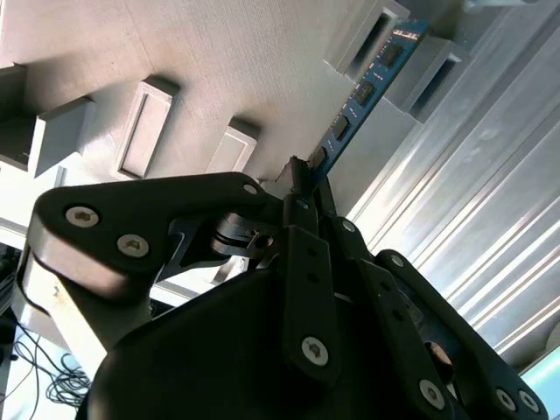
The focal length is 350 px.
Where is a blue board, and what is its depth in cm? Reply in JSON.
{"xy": [409, 32], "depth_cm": 13.3}
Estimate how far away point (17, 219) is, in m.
0.231
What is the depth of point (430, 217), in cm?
22.3
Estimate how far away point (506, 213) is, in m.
0.221
